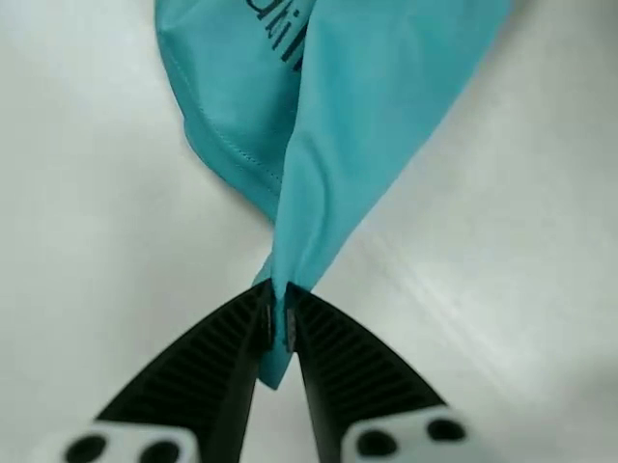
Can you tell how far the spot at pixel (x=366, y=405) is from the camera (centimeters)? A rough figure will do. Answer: 9
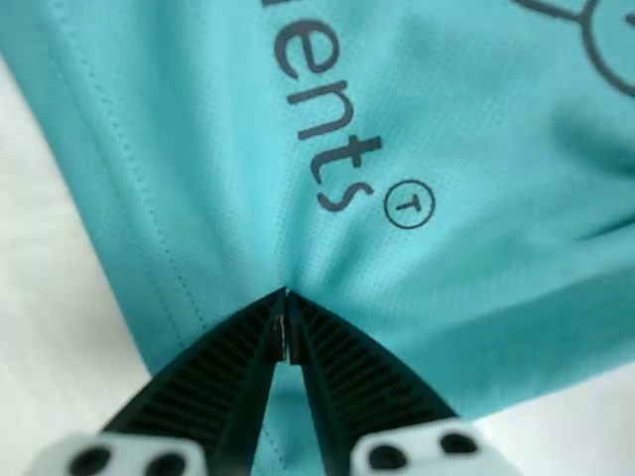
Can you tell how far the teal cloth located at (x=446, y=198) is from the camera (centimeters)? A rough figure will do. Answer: 12
